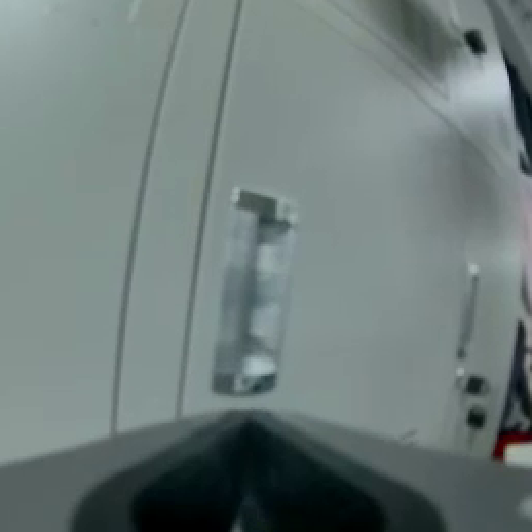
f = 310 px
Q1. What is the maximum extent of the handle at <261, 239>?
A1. Maybe 0.108 m.

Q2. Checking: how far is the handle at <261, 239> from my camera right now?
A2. 0.164 m or so.

